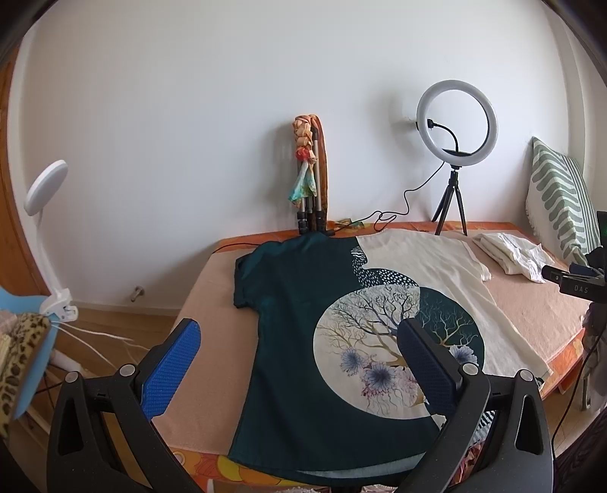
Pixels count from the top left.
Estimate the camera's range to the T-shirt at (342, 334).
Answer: Relative to the camera, the T-shirt at (342, 334) sits at a depth of 34.0 centimeters.
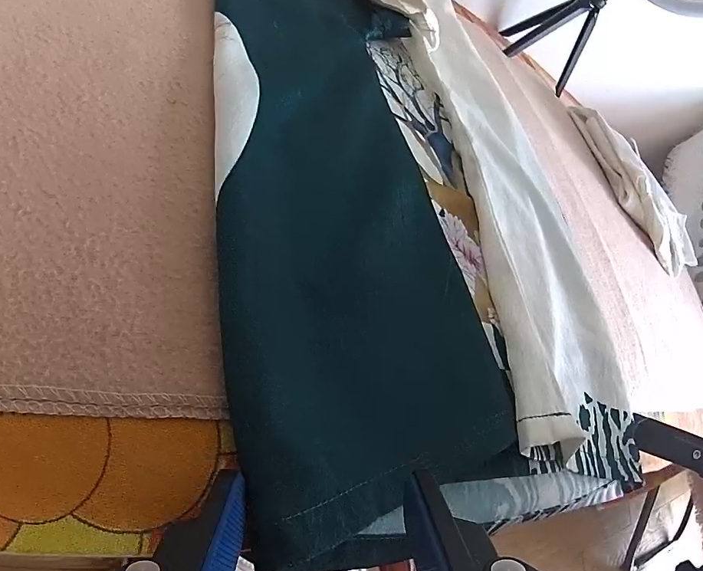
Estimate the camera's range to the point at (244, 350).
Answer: Relative to the camera, the point at (244, 350) sits at a depth of 13.0 centimeters.
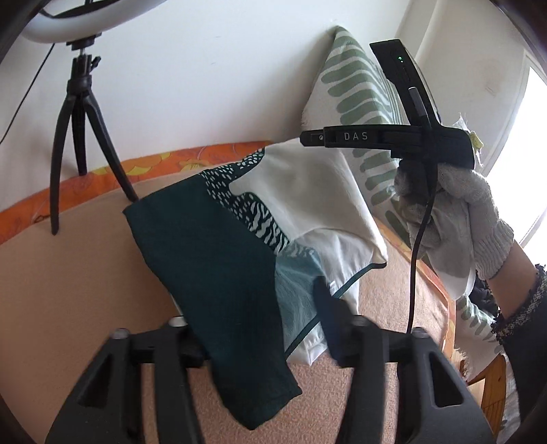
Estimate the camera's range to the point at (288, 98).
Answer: Relative to the camera, the point at (288, 98) sits at a depth of 50.5 centimeters.
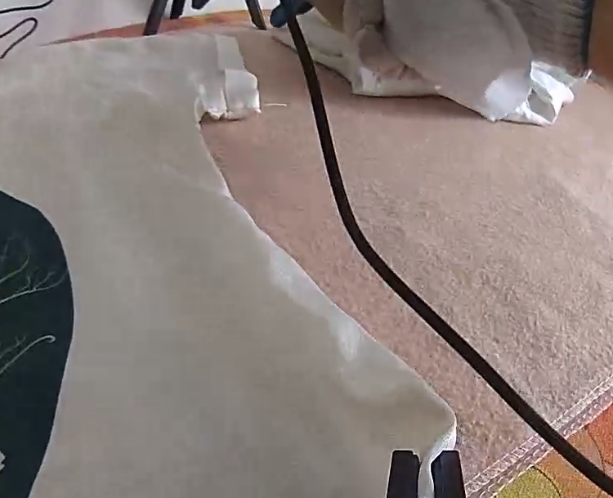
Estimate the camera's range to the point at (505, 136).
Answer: Relative to the camera, the point at (505, 136) sits at a depth of 31.8 centimeters.
